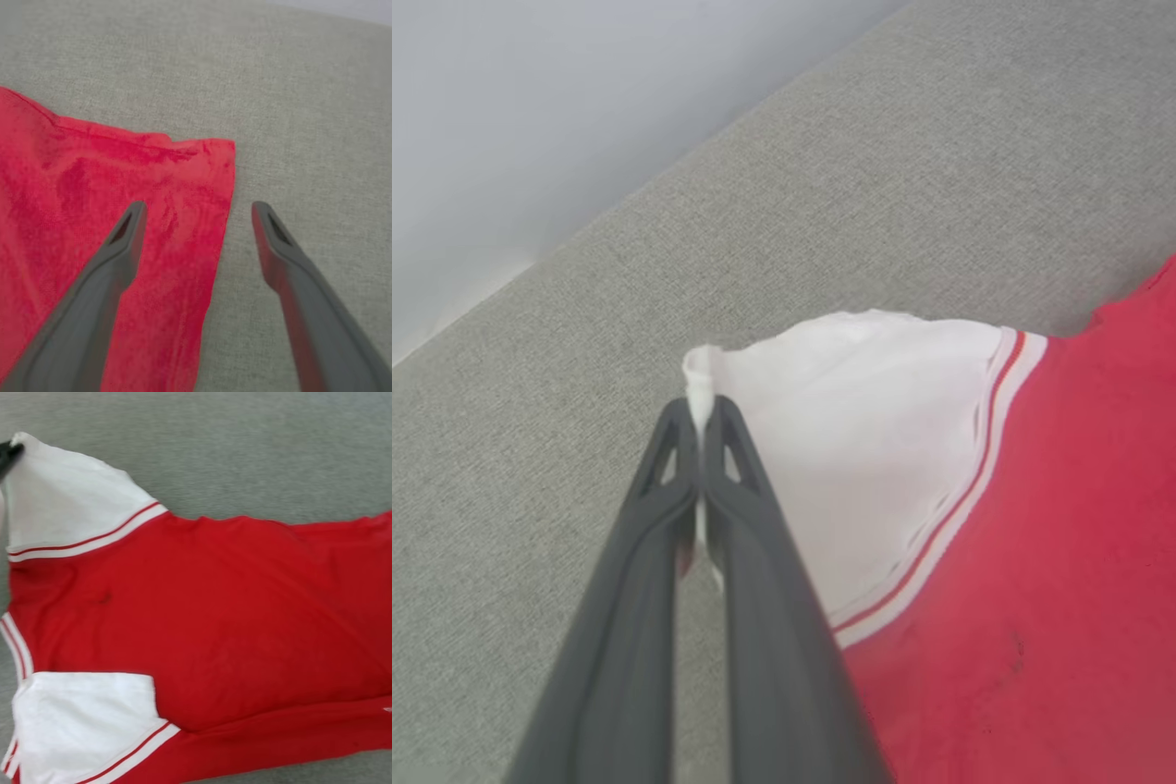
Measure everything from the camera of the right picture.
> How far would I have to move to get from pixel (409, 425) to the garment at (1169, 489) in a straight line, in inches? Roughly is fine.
14 in.
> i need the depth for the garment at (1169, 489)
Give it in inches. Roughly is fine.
9 in.
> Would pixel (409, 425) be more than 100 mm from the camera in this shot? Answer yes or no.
Yes.
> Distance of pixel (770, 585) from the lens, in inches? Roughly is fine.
3 in.
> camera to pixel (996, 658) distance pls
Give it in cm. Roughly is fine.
20 cm.
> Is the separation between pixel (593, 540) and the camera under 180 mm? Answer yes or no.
No.
